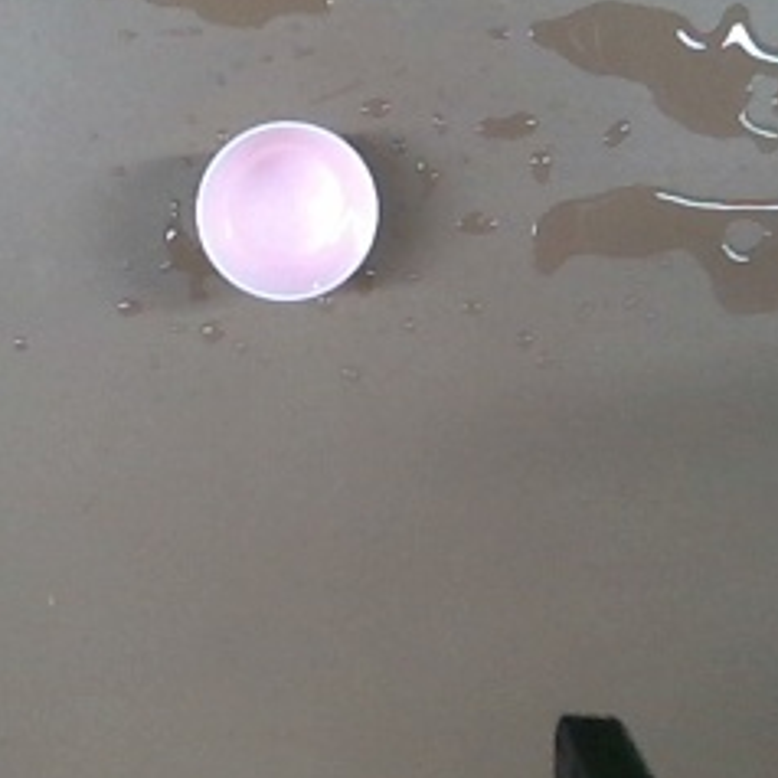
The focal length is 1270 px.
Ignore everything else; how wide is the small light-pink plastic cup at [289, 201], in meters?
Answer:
0.079 m
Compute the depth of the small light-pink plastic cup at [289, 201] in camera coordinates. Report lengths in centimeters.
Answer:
56.4 cm
